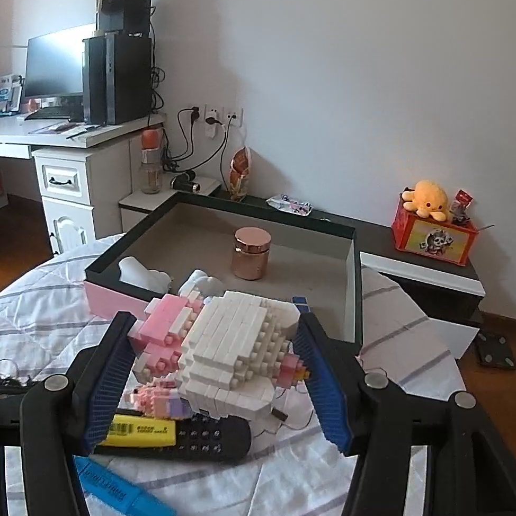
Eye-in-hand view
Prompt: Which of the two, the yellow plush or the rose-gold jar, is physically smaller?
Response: rose-gold jar

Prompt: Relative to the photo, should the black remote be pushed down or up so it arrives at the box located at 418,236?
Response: up

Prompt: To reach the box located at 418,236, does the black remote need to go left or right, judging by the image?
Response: right

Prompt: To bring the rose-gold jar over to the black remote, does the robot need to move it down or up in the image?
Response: down

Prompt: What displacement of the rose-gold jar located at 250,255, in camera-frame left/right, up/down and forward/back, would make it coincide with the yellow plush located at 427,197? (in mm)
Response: 722 to the right, 162 up, 598 forward

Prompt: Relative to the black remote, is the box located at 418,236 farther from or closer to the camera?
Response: farther

